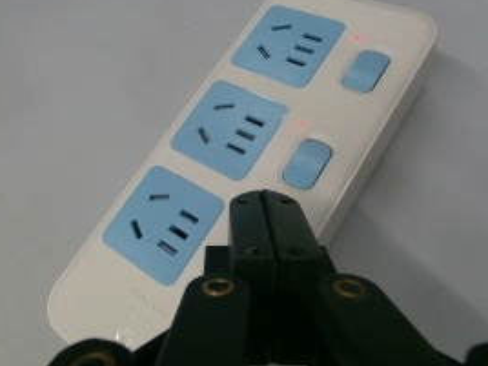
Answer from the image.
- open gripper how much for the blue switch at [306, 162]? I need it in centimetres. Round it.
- About 1 cm across.
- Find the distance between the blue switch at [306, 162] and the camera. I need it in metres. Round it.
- Maybe 0.13 m.
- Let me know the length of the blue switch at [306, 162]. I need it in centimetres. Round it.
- close to 2 cm
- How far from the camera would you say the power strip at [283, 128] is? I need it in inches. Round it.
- It's about 5 in away.
